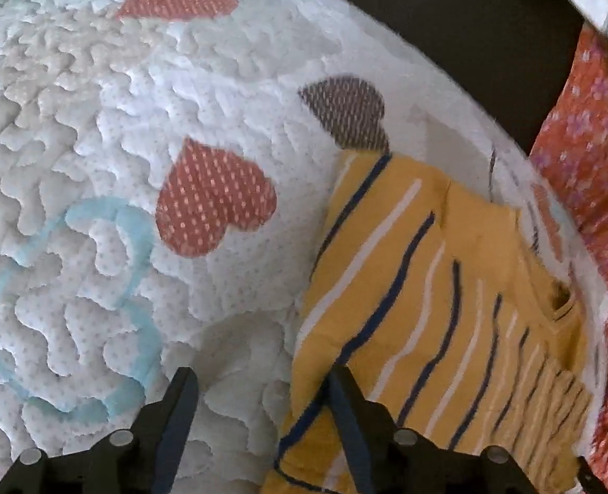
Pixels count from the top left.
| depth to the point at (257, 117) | 18 cm |
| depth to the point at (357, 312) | 13 cm |
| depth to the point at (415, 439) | 7 cm |
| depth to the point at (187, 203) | 14 cm |
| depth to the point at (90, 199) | 12 cm |
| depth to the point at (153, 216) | 13 cm |
